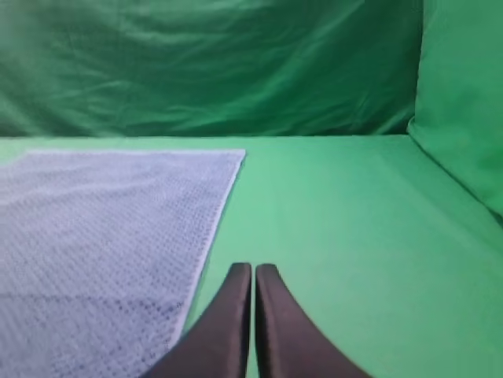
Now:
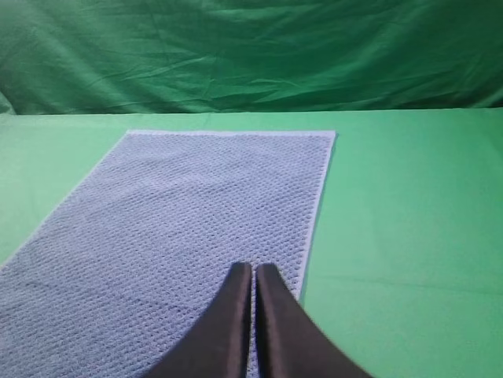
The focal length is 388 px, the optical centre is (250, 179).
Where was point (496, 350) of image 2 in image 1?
[391, 309]
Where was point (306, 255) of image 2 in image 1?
[209, 243]
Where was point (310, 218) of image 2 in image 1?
[215, 214]
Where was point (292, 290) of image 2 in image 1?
[192, 272]
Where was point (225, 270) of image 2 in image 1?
[120, 261]
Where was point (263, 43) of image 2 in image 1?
[178, 70]
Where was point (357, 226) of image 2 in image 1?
[262, 219]
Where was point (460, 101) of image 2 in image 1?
[354, 132]
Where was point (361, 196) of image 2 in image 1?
[267, 196]
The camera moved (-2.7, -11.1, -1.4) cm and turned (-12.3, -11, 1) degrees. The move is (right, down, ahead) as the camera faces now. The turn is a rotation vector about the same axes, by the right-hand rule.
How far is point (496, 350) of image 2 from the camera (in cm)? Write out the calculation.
Same point in image 1: (391, 309)
Lens distortion: small
Corrected for the turn = (391, 309) rotated by (12.3, 11, -1) degrees = (475, 226)
Parallax in y = 226 - 350 = -124 px
Pixels from centre = 226 - 179 = 47 px
Depth = (focal length * move down - pixels from centre * move ahead) / parallax = (388 * (-11.1) - 47 * (-1.4)) / (-124) = (-4306.8 - (-65.8)) / (-124) = -4241 / (-124) = 34.2 cm
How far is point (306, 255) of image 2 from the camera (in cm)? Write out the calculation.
Same point in image 1: (209, 243)
Lens distortion: small
Corrected for the turn = (209, 243) rotated by (12.3, 11, -1) degrees = (284, 159)
Parallax in y = 159 - 255 = -96 px
Pixels from centre = 159 - 179 = -20 px
Depth = (focal length * move down - pixels from centre * move ahead) / parallax = (388 * (-11.1) - (-20) * (-1.4)) / (-96) = (-4306.8 - 28) / (-96) = -4334.8 / (-96) = 45.2 cm
